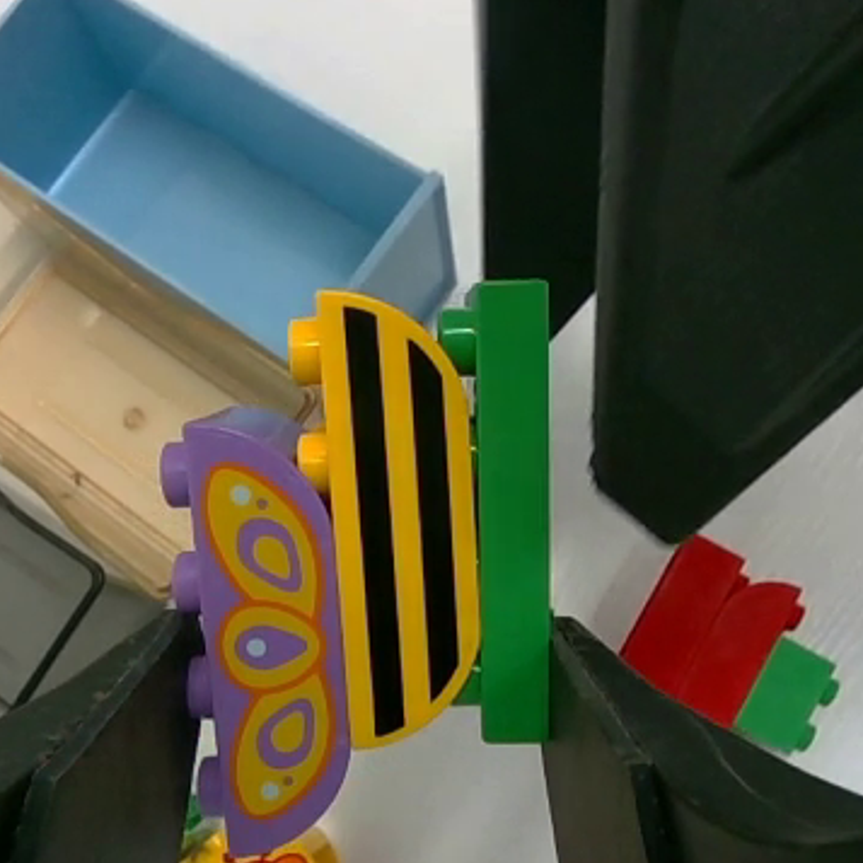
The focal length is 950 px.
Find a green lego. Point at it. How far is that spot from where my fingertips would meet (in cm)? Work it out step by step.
Where the fingertips would meet: pixel (369, 634), depth: about 14.9 cm
Green lego: pixel (496, 334), depth: about 12.4 cm
Ahead = object depth - fingertip depth = 12.4 - 14.9 = -2.5 cm
Right of the fingertips: about 1.8 cm
Down from the fingertips: about -4.2 cm
Straight-line distance = sqrt(ahead^2 + right^2 + down^2) = sqrt((-2.5)^2 + 1.8^2 + (-4.2)^2) = 5.2 cm
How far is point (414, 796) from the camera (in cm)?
32.6
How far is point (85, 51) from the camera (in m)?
0.357
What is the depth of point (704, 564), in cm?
29.9
